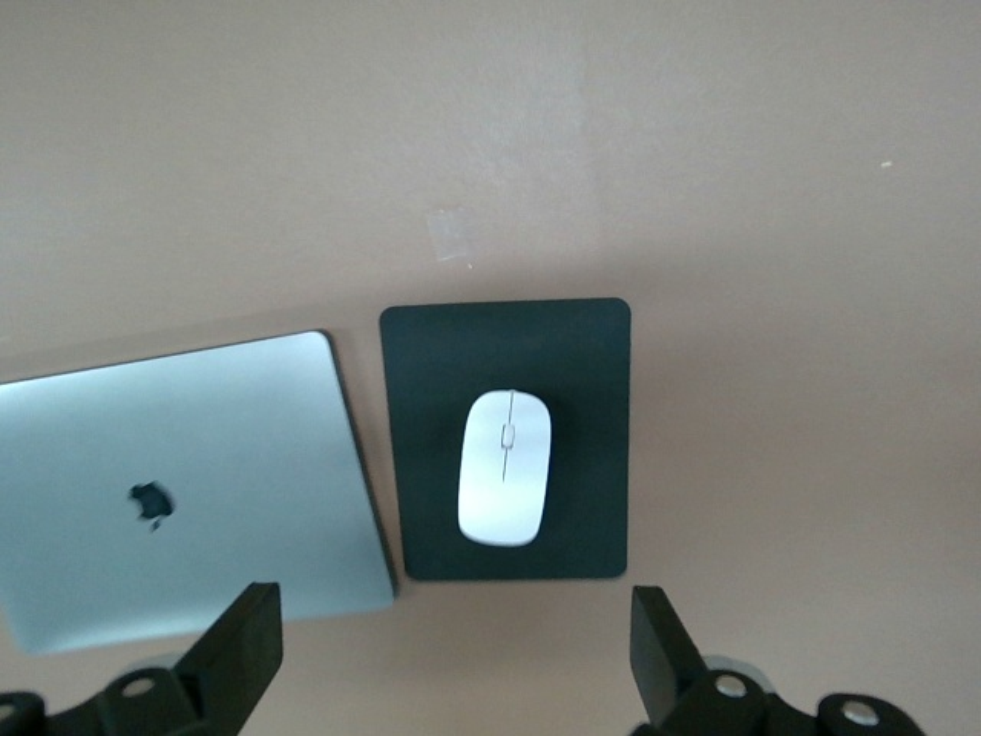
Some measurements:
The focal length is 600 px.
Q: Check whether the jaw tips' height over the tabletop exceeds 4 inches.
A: Yep.
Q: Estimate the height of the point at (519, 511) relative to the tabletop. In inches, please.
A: 0.6 inches.
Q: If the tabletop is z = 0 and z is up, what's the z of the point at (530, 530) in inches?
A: 0.6 inches.
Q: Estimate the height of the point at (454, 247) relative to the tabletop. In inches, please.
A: 0.0 inches.
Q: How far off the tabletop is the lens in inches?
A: 15.0 inches.
